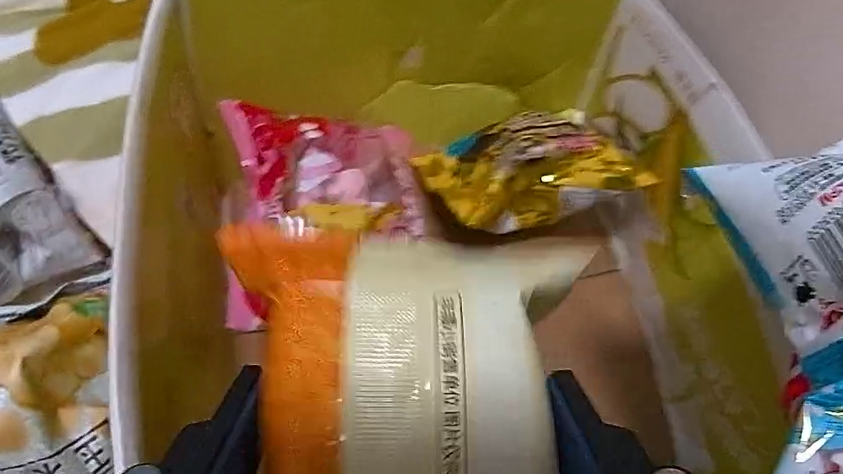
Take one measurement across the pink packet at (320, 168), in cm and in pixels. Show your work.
Real span ≈ 7.8 cm
Opposite edges: (240, 162), (415, 177)
Span in pixels = √((415 - 240)² + (177 - 162)²) = 176 px
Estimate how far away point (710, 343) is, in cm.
22.3
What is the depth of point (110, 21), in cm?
54.8
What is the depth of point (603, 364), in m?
0.267
